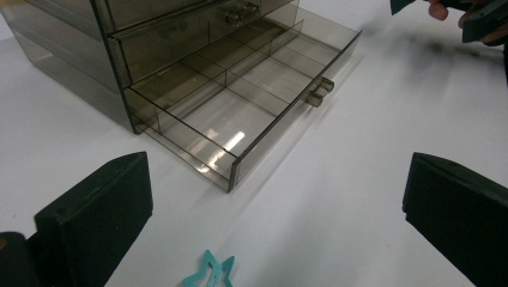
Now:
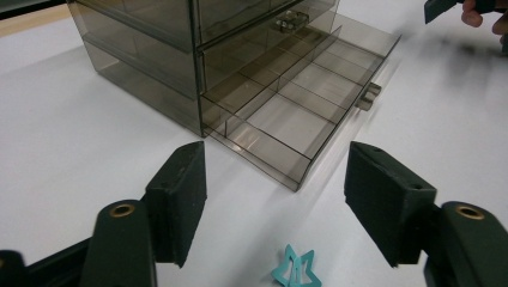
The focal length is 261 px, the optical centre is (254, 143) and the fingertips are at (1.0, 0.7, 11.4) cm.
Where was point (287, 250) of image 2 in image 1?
[206, 256]
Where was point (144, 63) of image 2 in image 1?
[69, 53]
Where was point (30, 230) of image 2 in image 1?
out of view
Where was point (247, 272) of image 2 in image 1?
[157, 279]
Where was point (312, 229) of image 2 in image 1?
[239, 232]
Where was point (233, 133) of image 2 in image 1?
[168, 130]
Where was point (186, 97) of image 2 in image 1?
[110, 90]
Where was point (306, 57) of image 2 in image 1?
[260, 51]
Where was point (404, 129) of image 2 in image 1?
[356, 127]
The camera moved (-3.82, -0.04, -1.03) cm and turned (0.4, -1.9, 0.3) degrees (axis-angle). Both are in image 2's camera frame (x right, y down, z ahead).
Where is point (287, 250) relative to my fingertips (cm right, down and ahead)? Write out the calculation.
Same point in image 1: (206, 256)
Lens distortion: small
Corrected for the turn = (206, 256) rotated by (-0.4, 1.9, -0.3) degrees = (215, 258)
Parallax in x = 215 - 287 = -72 px
Pixels from centre = 215 - 254 = -39 px
Depth = (focal length * move right - pixels from centre * move ahead) / parallax = (261 * (-3.82) - (-39) * (-1.03)) / (-72) = (-997.02 - 40.17) / (-72) = -1037.19 / (-72) = 14.4 cm
Right of the camera = (x - centre x) * depth / focal length = (287 - 254) * 14.4 / 261 = 1.8 cm
Down from the camera = (y - centre y) * depth / focal length = (250 - 143) * 14.4 / 261 = 5.9 cm
From the fingertips = (right, down, depth) - fingertips = (1.8, 5.9, 14.4) - (1.0, 0.7, 11.4) = (0.8, 5.2, 3.0) cm
If I closed now, would that point be between the fingertips? no
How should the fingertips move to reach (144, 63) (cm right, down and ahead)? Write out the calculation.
Same point in image 1: (69, 53)
Lens distortion: small
Corrected for the turn = (69, 53) rotated by (-0.4, 1.9, -0.3) degrees = (82, 58)
Parallax in x = 82 - 144 = -62 px
Pixels from centre = 82 - 254 = -172 px
Depth = (focal length * move right - pixels from centre * move ahead) / parallax = (261 * (-3.82) - (-172) * (-1.03)) / (-62) = (-997.02 - 177.16) / (-62) = -1174.18 / (-62) = 18.9 cm
Right of the camera = (x - centre x) * depth / focal length = (144 - 254) * 18.9 / 261 = -8.0 cm
Down from the camera = (y - centre y) * depth / focal length = (63 - 143) * 18.9 / 261 = -5.8 cm
From the fingertips = (right, down, depth) - fingertips = (-8.0, -5.8, 18.9) - (1.0, 0.7, 11.4) = (-9.0, -6.5, 7.5) cm
If I closed now, would that point be between the fingertips? no
